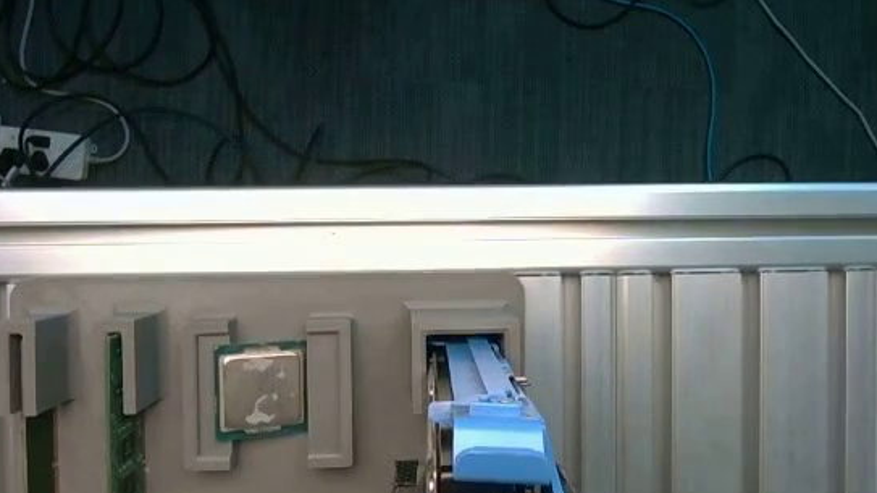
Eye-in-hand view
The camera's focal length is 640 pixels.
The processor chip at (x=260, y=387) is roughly 3.4 centimeters across.
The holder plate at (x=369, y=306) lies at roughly 26.0 centimeters from the camera.
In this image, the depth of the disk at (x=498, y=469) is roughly 11.5 centimeters.
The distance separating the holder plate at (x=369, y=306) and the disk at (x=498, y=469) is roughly 15.2 centimeters.
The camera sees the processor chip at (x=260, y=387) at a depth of 25.1 centimeters.
